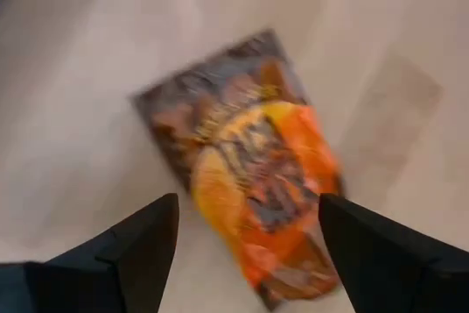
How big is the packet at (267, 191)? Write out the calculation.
Physical size ≈ 12.2 cm
Edge pixels: (201, 63), (320, 295)
Apparent size = √((320 − 201)² + (295 − 63)²) = 261 px
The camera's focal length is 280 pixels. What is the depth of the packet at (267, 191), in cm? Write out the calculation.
Distance = focal length × physical size / apparent size = 280 × 12.2 / 261 = 13.1 cm
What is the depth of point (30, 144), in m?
0.120
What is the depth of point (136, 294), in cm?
6.9
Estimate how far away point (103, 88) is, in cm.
12.6
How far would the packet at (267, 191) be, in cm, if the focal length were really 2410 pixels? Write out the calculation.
Distance = focal length × physical size / apparent size = 2410 × 12.2 / 261 = 112.7 cm
